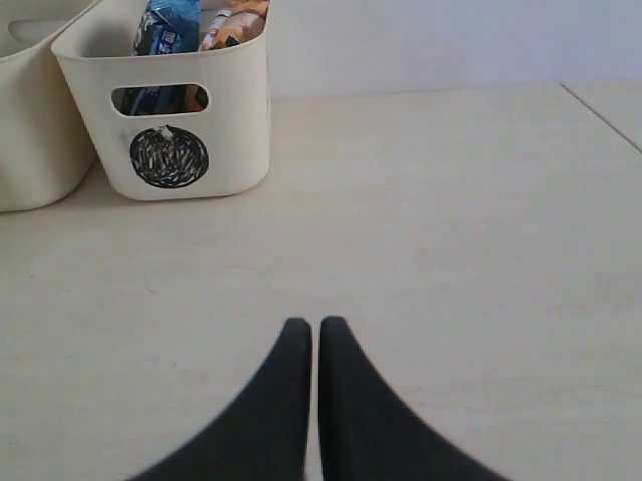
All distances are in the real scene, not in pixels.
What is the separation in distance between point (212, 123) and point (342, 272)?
0.553 ft

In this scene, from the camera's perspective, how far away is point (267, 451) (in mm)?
65

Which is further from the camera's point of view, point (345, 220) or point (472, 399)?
point (345, 220)

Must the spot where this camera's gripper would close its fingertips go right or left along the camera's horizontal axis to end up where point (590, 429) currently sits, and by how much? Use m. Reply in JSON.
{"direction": "right", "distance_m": 0.151}

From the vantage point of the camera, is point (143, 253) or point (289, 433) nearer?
point (289, 433)

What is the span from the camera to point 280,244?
41.9cm

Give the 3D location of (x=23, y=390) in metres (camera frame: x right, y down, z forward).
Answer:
(-0.186, 0.108, 0.313)

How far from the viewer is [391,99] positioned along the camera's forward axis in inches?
25.66

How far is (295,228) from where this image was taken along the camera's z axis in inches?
17.17

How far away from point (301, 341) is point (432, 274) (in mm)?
295

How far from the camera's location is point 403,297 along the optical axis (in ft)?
1.193

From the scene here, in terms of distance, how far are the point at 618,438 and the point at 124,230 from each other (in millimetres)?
394

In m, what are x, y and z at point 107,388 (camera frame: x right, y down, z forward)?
(-0.132, 0.106, 0.312)

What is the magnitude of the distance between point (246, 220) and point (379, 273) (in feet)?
0.447

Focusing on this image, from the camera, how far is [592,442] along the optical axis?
0.271 meters

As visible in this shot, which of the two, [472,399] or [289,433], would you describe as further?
[472,399]

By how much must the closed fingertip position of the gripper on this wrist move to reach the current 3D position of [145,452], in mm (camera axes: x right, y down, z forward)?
(-96, 98, 157)

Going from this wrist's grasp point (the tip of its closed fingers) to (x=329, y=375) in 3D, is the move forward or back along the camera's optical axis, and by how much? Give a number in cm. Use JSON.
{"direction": "back", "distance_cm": 3.1}

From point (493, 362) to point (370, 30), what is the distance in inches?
17.48

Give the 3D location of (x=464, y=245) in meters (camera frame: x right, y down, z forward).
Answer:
(0.120, 0.021, 0.409)

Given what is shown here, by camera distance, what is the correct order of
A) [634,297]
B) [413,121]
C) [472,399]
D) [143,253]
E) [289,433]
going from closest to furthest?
[289,433] → [472,399] → [634,297] → [143,253] → [413,121]

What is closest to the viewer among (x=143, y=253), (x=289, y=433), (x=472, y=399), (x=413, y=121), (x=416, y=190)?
(x=289, y=433)

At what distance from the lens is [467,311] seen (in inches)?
13.80

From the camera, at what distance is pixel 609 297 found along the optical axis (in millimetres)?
355

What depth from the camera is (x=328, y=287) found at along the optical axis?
37.5 cm

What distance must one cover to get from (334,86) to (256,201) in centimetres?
25.7

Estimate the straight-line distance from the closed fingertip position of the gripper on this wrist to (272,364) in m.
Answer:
0.030
